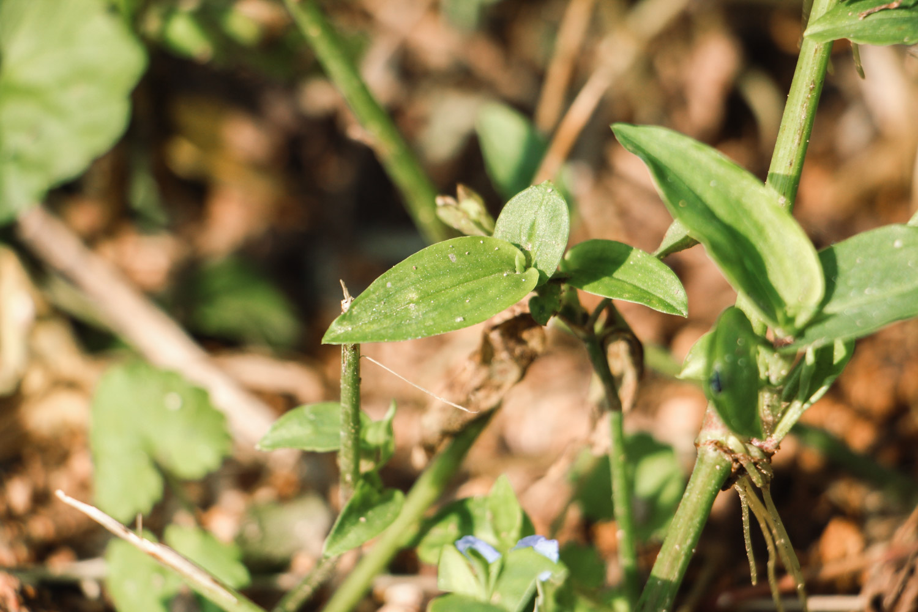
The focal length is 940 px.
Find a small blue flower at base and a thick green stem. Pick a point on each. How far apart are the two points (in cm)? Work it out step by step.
Small blue flower at base: at (523, 543), depth ≈ 13.9 cm
Thick green stem: at (349, 421), depth ≈ 13.6 cm
Gap across the image ≈ 3.1 cm
Depth gap = 13.9 - 13.6 = 0.3 cm
Distance = sqrt(gap across the image^2 + depth gap^2) = sqrt(3.1^2 + 0.3^2) = 3.1 cm
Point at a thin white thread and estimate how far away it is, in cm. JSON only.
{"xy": [420, 387], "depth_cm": 13.7}
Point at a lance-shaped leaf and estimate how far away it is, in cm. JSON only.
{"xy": [438, 293], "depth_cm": 12.6}
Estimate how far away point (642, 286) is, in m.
0.129
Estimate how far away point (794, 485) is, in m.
0.225
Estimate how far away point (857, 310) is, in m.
0.118
